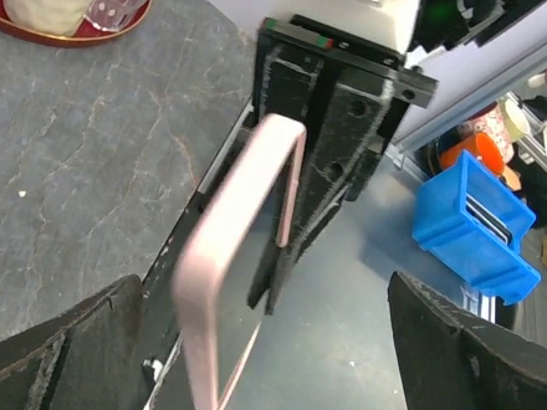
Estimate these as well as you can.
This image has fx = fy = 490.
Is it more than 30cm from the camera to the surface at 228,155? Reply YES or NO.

YES

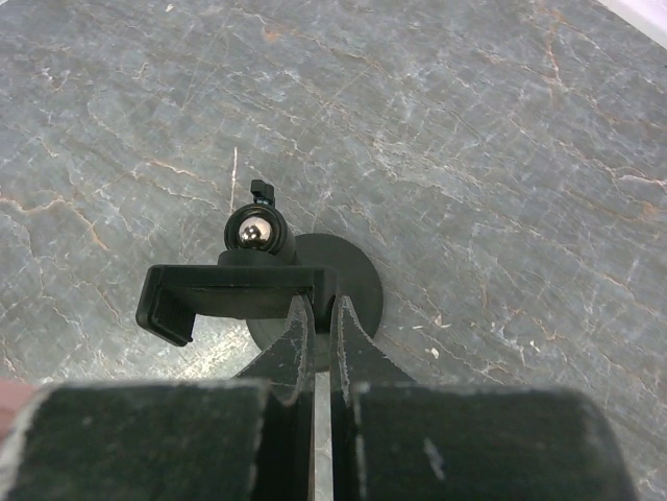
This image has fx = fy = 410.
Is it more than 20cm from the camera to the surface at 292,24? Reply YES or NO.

YES

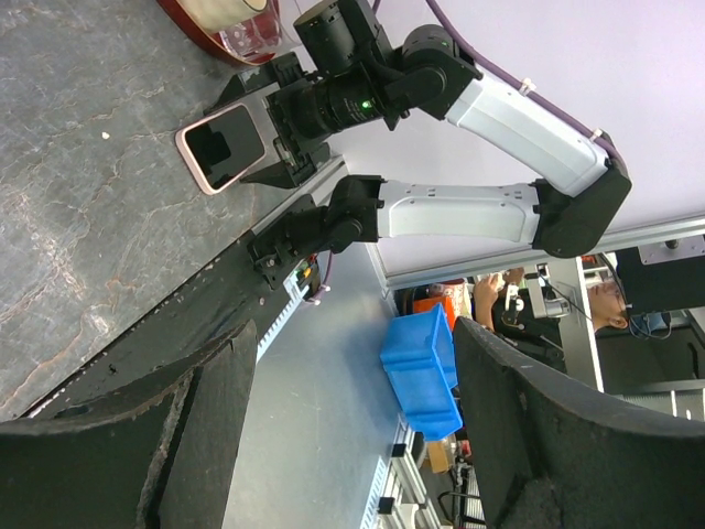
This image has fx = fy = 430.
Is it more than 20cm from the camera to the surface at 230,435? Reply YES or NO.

NO

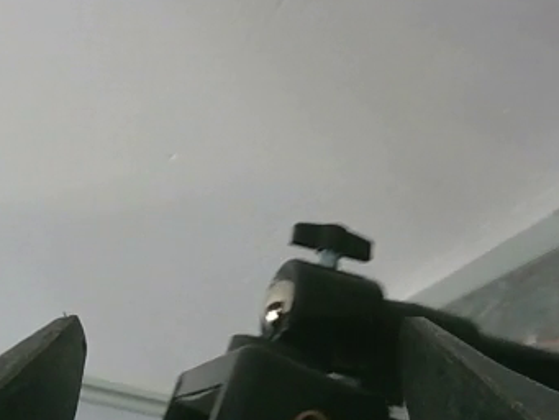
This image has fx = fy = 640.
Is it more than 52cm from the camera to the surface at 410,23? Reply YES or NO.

NO

